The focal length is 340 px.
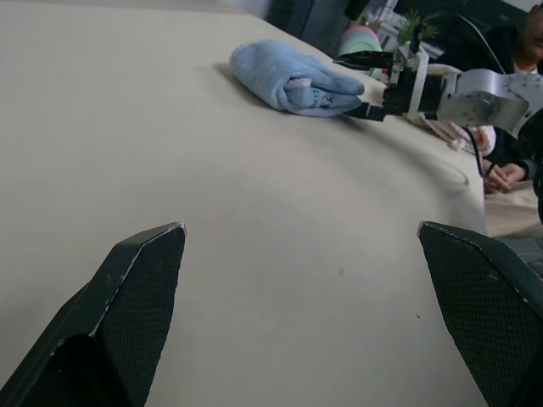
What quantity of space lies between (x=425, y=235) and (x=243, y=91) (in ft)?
1.166

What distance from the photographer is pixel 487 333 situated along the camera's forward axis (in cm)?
7.0

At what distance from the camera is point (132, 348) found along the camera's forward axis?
66 millimetres

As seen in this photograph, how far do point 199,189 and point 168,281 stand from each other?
149mm

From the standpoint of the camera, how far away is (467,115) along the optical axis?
402mm

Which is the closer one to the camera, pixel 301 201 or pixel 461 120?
pixel 301 201

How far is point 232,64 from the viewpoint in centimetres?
41.8

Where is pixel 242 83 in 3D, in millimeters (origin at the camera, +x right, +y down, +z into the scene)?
(-37, -150, 416)

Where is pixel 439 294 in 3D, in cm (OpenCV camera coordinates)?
(4.7, 2.6, 9.2)

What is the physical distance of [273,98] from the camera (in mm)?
390

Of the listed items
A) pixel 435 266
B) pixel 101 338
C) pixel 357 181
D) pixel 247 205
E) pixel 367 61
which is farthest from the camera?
pixel 367 61

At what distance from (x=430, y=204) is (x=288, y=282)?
237 millimetres

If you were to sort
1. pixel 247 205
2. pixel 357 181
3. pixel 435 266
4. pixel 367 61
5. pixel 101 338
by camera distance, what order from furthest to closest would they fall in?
pixel 367 61
pixel 357 181
pixel 247 205
pixel 435 266
pixel 101 338

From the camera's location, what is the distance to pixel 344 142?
1.319 feet

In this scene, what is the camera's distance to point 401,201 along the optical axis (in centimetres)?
34.2

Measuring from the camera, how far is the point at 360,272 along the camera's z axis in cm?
23.3

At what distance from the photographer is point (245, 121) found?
0.348m

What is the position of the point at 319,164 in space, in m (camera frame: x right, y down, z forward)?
(0.048, -0.038, 0.334)

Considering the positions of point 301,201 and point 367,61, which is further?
point 367,61

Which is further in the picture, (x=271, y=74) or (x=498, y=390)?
(x=271, y=74)

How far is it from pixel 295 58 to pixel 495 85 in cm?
23.2

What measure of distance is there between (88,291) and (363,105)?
1.477ft

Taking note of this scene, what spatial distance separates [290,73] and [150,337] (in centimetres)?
36.4
